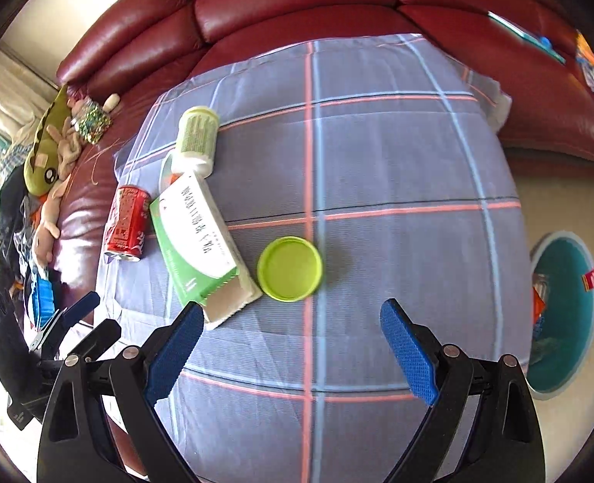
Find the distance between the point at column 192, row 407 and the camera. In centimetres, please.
19.5 cm
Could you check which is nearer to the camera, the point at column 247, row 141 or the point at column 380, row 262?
the point at column 380, row 262
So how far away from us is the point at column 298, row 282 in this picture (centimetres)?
20.0 cm
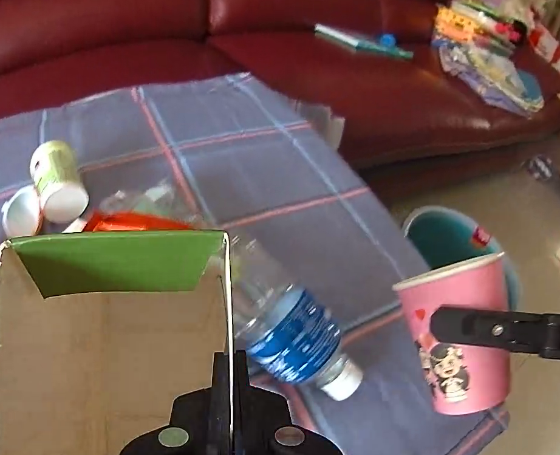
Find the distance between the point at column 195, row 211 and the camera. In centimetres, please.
39.7 cm
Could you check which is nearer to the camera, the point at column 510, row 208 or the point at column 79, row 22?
the point at column 79, row 22
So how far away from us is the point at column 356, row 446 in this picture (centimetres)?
26.1 cm
